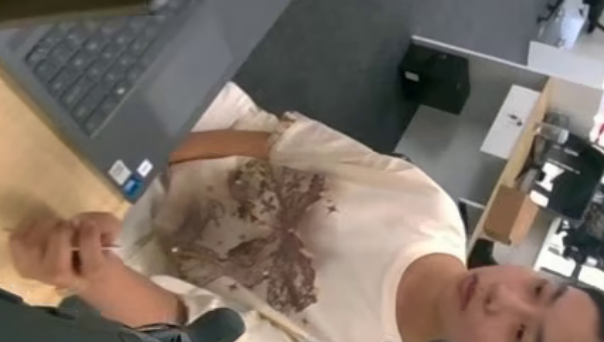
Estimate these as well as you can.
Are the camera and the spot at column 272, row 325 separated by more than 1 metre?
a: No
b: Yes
a
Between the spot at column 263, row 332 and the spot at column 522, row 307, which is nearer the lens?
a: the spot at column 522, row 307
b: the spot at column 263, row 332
a
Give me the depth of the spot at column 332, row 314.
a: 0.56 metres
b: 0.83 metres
b
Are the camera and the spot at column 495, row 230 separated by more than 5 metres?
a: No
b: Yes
a
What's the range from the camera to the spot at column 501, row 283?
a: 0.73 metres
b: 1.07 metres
a
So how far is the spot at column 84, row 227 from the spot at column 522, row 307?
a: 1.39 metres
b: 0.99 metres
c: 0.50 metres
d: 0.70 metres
c
